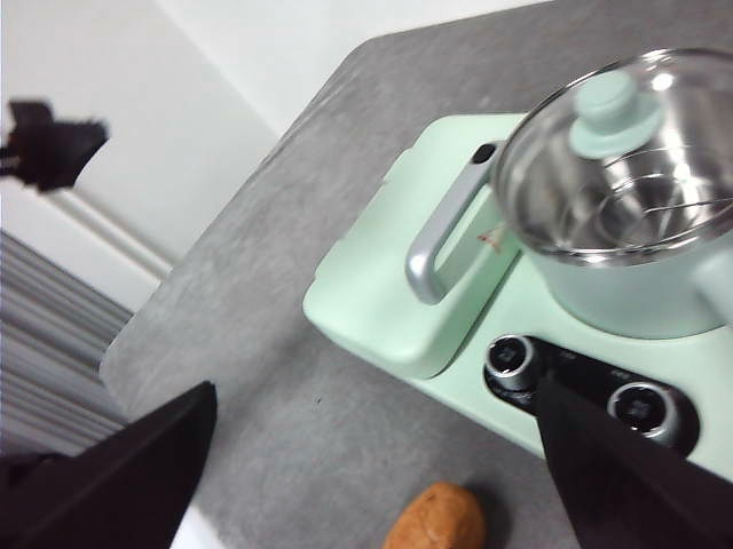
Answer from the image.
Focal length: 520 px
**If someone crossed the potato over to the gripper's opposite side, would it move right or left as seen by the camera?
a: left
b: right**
a: left

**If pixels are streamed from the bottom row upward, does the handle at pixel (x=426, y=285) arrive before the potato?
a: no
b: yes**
a: no

